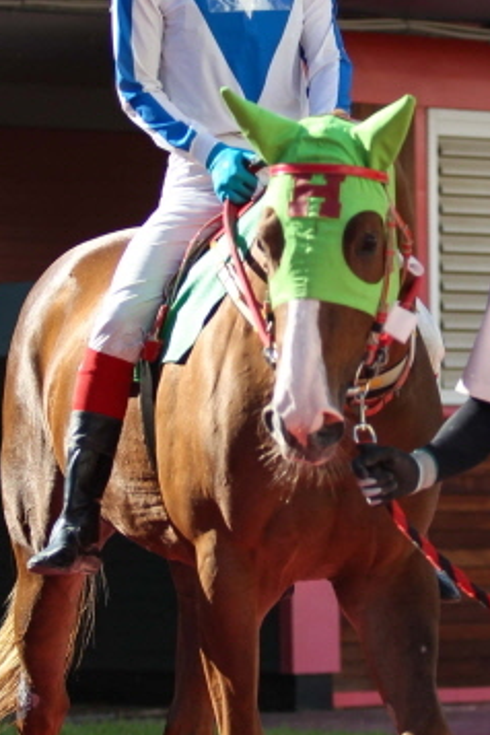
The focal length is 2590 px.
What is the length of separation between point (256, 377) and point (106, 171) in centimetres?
1388

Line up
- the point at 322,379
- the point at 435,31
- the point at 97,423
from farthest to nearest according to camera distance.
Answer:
the point at 435,31
the point at 97,423
the point at 322,379

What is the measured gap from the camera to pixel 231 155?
6.45 m

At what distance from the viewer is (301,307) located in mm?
5843

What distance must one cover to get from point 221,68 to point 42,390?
5.26 ft

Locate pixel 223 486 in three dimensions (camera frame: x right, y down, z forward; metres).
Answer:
(-0.05, 0.30, 6.55)

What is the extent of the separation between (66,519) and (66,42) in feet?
35.1

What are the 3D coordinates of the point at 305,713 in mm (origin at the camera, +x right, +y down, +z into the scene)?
(381, 2184, 16319)

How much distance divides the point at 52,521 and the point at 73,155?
482 inches

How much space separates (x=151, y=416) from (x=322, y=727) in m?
8.38

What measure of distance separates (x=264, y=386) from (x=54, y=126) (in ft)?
45.9

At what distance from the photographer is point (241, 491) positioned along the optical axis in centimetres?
651

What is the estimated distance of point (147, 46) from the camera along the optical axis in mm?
7243

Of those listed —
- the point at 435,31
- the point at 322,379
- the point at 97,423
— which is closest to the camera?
the point at 322,379

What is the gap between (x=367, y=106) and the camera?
16.5 m

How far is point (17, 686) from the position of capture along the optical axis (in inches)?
331

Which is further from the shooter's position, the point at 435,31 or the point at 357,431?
the point at 435,31

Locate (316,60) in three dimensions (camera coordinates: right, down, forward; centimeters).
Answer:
(20, -86, 736)

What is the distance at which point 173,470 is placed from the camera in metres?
6.84

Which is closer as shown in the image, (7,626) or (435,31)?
(7,626)

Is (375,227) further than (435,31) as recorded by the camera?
No

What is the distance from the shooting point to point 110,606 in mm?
17597

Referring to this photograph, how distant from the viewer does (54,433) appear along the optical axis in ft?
26.5
